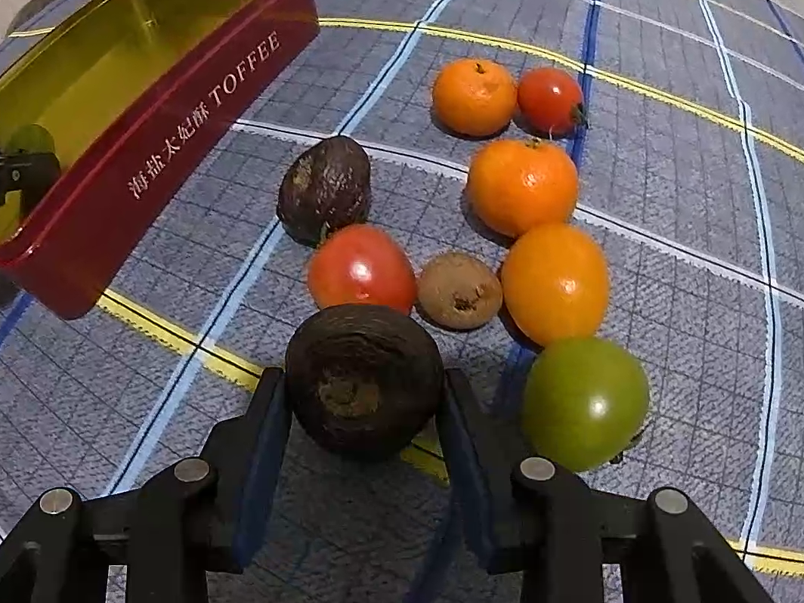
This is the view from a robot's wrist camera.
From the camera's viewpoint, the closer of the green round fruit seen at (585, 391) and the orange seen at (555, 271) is the green round fruit.
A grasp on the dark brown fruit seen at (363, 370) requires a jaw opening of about 3.7 centimeters.
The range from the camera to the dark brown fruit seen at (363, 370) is 10.2 centimeters.
